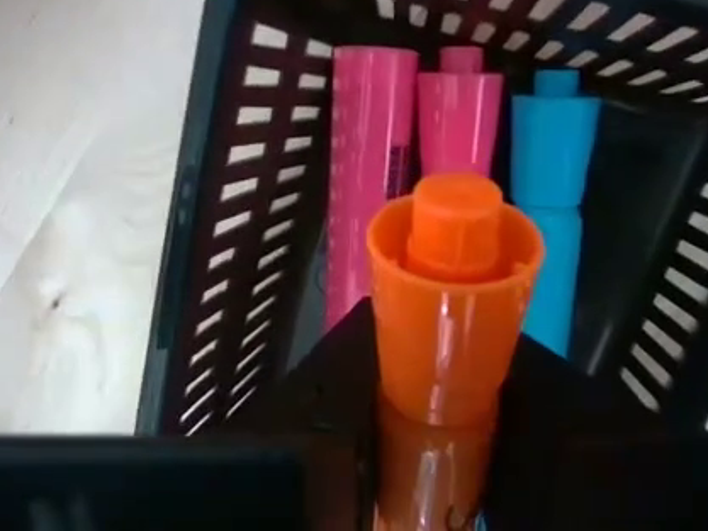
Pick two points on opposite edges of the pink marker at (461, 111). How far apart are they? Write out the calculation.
Physical span ≈ 1.5 cm
Edges: (420, 111), (498, 111)
Span in the image = 498 - 420 = 78 px
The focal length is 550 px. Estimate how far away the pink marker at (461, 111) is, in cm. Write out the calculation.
Depth = focal length × physical span / span in the image = 550 × 1.5 / 78 = 10.6 cm
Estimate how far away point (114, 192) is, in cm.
15.0
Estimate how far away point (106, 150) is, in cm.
14.7
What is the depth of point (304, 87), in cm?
11.7
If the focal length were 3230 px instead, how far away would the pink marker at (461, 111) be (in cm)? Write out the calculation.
Depth = focal length × physical span / span in the image = 3230 × 1.5 / 78 = 62.1 cm
